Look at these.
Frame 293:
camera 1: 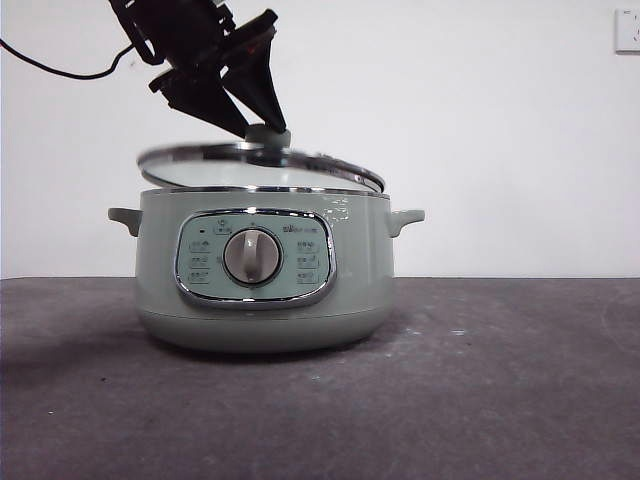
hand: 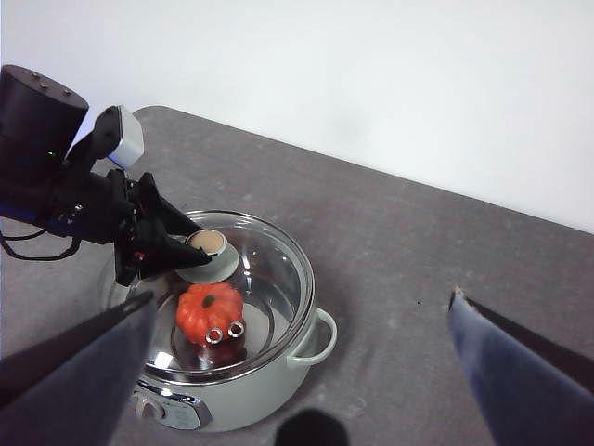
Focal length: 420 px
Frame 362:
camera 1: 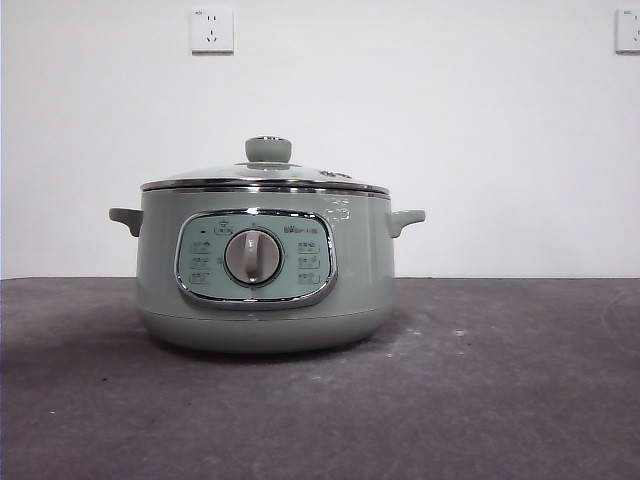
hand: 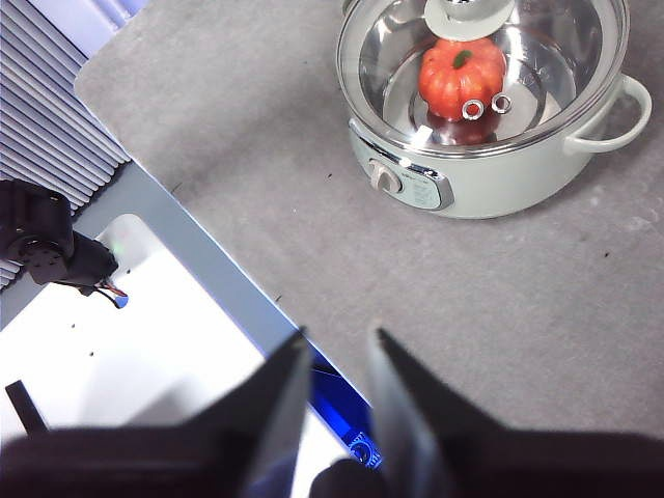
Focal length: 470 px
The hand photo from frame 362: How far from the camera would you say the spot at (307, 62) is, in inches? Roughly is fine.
about 25 in
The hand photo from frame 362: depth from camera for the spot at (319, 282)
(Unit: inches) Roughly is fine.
about 20 in
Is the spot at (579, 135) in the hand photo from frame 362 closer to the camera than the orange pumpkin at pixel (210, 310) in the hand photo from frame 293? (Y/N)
Y
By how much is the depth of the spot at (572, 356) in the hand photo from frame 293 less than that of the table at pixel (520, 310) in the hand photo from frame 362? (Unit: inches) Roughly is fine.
14 in
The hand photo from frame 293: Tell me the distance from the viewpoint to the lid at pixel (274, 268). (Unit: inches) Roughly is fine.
about 23 in
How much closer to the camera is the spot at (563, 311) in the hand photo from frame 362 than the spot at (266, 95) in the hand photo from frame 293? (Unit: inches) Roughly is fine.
18 in
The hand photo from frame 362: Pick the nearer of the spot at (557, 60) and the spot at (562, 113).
the spot at (562, 113)
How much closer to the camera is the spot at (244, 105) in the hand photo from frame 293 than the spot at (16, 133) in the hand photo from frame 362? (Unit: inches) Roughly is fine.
15 in
